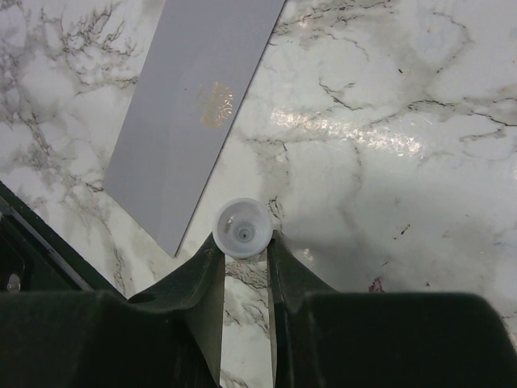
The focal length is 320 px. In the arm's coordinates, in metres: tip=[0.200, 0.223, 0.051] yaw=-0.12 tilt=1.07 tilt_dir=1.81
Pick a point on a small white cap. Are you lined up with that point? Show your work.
Small white cap: at (243, 224)
Spot straight below the gripper: (287, 235)
Gap right in the image ≈ 0.020 m (as if seen from straight overhead; perspective puts the point's pixel left of the landing spot)
Gap up in the image ≈ 0.005 m
Image right, in the arm's axes = (cos(yaw), sin(yaw)) = (cos(-0.12), sin(-0.12)) = (0.993, -0.120)
Image up, in the arm's axes = (-sin(yaw), cos(yaw)) = (0.120, 0.993)
Move = gap right × image right + gap up × image up = 0.020 × (0.993, -0.120) + 0.005 × (0.120, 0.993) = (0.020, 0.003) m
Target = tip + move = (0.200, 0.223) + (0.020, 0.003) = (0.220, 0.226) m
Length of the move = √(0.020² + 0.003²) = 0.02022 m
Lined up (within 0.02 m)? 0.02022 ≥ 0.02, so no
